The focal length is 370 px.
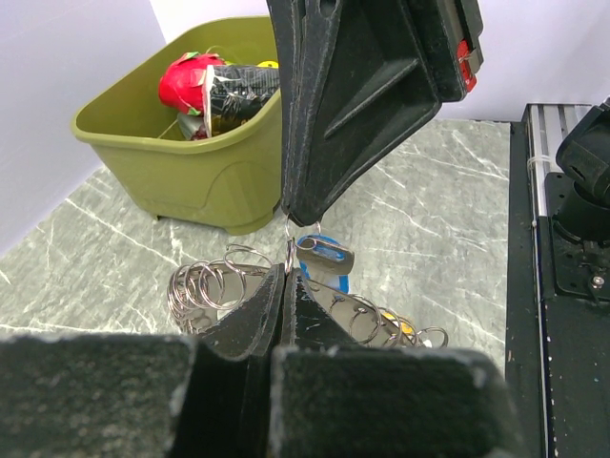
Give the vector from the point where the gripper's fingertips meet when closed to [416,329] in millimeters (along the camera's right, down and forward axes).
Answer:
(126, 86, 245)

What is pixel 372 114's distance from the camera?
157 mm

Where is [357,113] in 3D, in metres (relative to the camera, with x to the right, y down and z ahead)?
(0.022, -0.048, 0.151)

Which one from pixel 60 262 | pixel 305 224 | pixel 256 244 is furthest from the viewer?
pixel 60 262

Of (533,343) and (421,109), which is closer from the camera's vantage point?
(421,109)

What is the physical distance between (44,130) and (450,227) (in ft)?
2.13

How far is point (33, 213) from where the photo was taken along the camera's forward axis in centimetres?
61.9

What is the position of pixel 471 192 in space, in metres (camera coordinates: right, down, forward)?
(0.234, -0.055, 0.519)

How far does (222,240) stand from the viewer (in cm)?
52.8

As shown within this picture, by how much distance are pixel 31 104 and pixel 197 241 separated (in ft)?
1.16

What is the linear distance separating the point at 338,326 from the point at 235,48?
0.72 metres

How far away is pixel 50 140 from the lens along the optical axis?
619mm

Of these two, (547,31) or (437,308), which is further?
(547,31)

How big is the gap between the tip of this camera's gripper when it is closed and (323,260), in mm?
15

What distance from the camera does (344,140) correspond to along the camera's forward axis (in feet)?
0.49

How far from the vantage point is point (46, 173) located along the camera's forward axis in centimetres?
62.4

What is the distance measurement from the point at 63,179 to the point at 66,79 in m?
0.17

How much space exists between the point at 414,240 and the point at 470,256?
2.70 inches

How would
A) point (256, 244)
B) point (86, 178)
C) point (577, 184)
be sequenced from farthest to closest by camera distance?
point (86, 178) > point (256, 244) > point (577, 184)

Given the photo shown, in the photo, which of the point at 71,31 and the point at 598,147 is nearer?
the point at 598,147

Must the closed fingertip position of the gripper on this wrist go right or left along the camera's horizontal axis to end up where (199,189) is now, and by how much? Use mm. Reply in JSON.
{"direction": "left", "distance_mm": 121}

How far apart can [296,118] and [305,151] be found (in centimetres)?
1.3

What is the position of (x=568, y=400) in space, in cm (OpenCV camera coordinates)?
(23.4, 14.9, 32.7)

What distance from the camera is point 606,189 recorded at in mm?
355

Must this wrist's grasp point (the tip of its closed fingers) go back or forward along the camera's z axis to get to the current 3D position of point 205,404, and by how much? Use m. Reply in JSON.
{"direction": "back", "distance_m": 0.109}

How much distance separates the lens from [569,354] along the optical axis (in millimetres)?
352

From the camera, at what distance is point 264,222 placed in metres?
0.53
